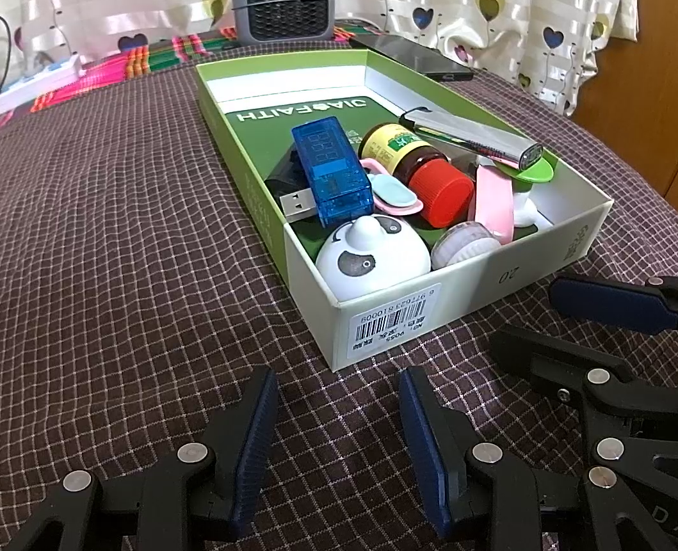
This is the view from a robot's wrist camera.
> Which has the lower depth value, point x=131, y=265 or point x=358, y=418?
point x=358, y=418
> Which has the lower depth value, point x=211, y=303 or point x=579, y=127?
point x=211, y=303
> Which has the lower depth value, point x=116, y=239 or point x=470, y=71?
point x=116, y=239
